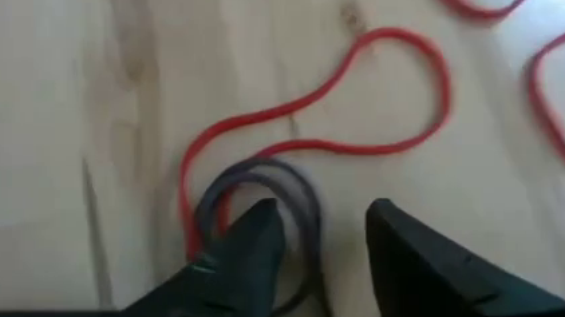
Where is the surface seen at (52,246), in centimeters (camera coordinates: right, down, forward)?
(-5.5, 2.1, 10.4)

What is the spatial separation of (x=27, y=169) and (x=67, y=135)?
12 mm

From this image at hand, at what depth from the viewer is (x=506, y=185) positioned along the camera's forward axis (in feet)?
0.412

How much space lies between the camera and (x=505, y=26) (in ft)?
0.470

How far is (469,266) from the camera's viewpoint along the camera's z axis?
71 mm

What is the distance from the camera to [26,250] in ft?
0.339

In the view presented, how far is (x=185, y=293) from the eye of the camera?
0.062m

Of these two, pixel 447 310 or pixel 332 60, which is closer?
pixel 447 310

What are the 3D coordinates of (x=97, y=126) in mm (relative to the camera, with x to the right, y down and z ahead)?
(-49, -8, 115)

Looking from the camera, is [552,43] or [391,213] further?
[552,43]

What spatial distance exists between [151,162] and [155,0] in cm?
5.0

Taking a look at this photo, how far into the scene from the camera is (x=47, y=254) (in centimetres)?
10.4

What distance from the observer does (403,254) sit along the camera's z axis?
0.264 feet

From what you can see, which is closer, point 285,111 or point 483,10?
point 285,111

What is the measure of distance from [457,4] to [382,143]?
0.193 ft

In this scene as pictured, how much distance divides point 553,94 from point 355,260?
0.087m

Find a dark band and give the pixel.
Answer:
(295, 187)

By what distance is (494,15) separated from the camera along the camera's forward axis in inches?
5.64
